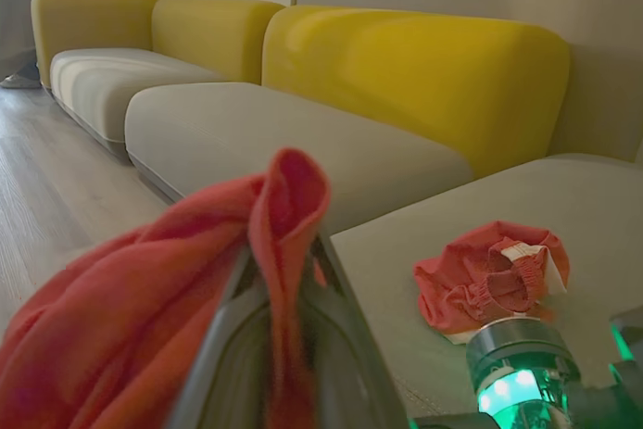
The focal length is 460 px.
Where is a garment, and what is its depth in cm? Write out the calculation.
Location: (502, 265)
Edge pixels: (419, 299), (567, 257)
Span in the image = √((567 - 419)² + (299 - 257)²) = 154 px
Physical span ≈ 17.0 cm
Distance from the camera = focal length × physical span / span in the image = 460 × 17.0 / 154 = 50.8 cm
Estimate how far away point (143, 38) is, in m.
2.808
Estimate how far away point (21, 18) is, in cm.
295.5
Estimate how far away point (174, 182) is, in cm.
139.8
